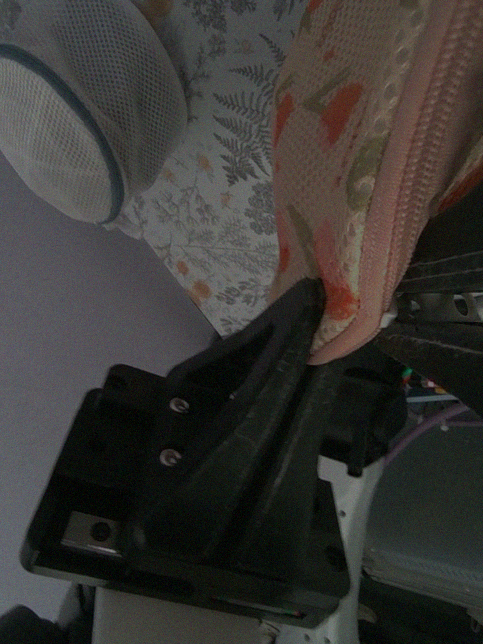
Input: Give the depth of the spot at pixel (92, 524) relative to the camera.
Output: 0.129 m
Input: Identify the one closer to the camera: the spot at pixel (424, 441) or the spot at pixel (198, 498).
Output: the spot at pixel (198, 498)
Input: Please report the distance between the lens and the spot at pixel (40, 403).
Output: 0.524 m
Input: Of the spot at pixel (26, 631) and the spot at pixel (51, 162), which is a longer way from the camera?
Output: the spot at pixel (51, 162)
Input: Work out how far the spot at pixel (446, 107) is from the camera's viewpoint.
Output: 0.076 m
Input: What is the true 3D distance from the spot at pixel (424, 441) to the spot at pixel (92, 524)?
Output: 0.486 m
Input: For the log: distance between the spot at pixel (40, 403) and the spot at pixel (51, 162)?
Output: 0.300 m
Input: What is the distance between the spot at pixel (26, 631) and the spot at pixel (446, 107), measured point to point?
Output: 0.203 m
